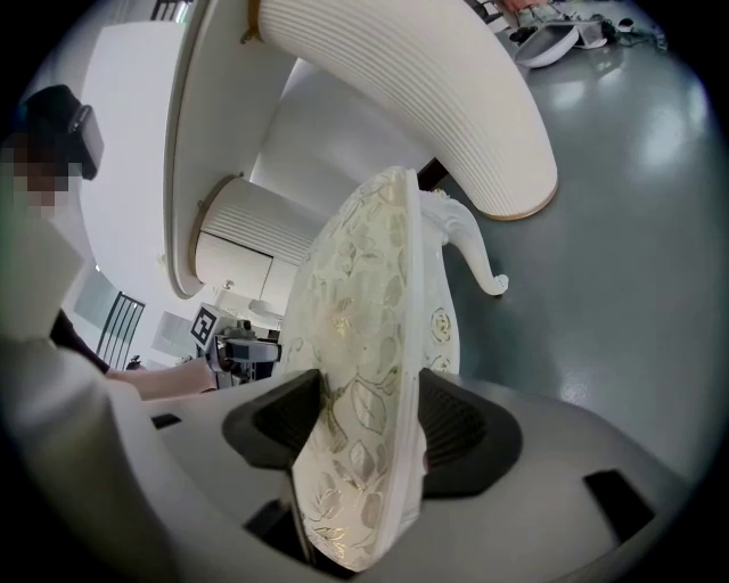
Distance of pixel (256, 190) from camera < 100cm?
yes
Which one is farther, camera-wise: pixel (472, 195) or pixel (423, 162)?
pixel (423, 162)
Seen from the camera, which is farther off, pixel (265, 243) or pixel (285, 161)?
pixel (285, 161)
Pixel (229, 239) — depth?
39.3cm
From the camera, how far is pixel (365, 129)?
52.9cm
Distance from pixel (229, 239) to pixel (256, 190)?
18.7cm
